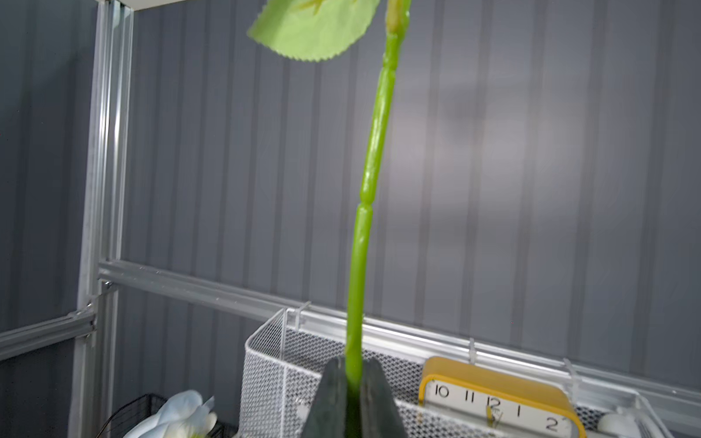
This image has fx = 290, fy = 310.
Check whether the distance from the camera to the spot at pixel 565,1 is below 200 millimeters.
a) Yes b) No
b
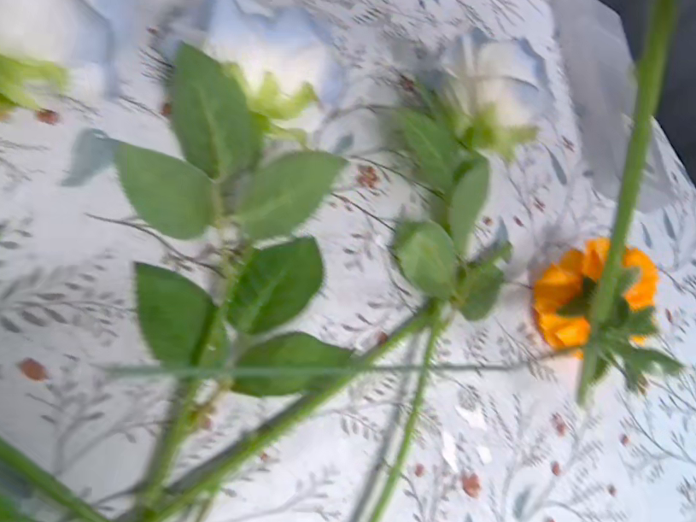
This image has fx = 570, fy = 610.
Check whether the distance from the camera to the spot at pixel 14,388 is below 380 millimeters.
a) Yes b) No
a
